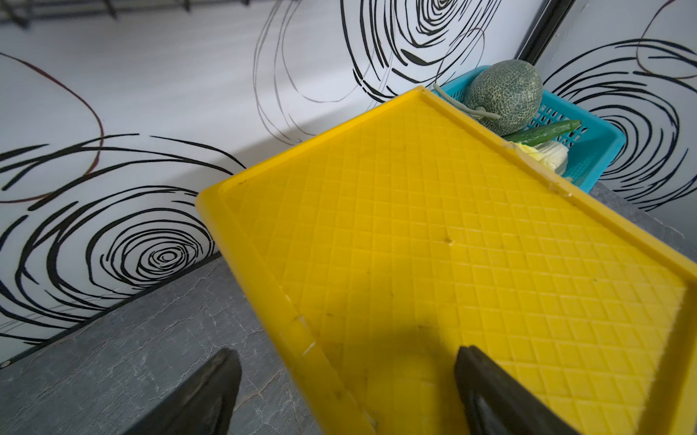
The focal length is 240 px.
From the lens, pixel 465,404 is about 3 in away.
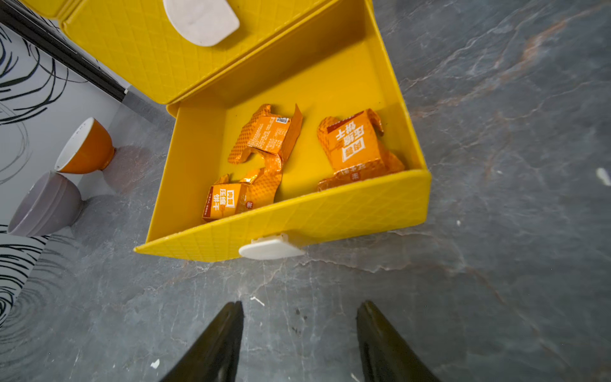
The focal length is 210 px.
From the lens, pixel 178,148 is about 8 in away.
